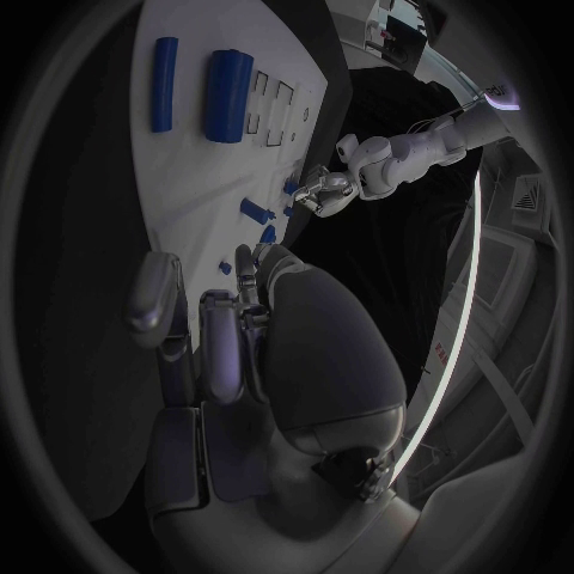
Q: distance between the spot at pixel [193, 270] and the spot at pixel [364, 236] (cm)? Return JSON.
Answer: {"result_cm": 85.8}
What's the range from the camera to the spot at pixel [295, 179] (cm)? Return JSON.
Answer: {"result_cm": 35.5}
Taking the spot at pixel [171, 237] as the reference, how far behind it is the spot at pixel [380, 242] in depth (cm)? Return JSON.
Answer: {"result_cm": 67.5}
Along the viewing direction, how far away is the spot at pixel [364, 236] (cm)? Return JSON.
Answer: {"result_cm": 79.7}
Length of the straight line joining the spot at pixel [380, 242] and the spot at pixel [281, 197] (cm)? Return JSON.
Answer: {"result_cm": 71.7}
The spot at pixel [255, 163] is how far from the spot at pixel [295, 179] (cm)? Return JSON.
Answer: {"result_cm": 18.8}
